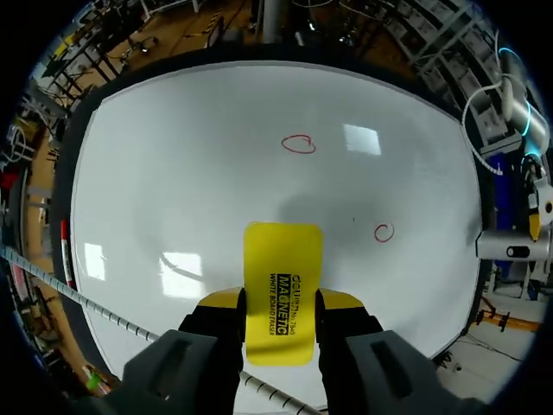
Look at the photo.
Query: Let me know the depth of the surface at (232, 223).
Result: 0.185 meters
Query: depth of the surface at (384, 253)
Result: 0.202 meters
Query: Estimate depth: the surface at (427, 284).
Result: 0.209 meters
